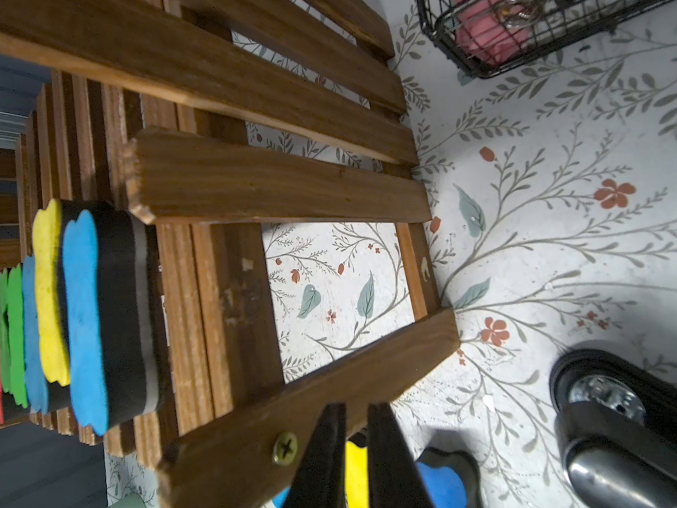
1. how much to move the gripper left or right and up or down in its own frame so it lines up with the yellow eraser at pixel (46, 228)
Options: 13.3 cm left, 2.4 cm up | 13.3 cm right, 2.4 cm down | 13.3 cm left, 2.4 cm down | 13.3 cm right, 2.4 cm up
13.3 cm left, 2.4 cm up
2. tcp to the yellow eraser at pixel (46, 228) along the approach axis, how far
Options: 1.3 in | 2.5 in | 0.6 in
2.5 in
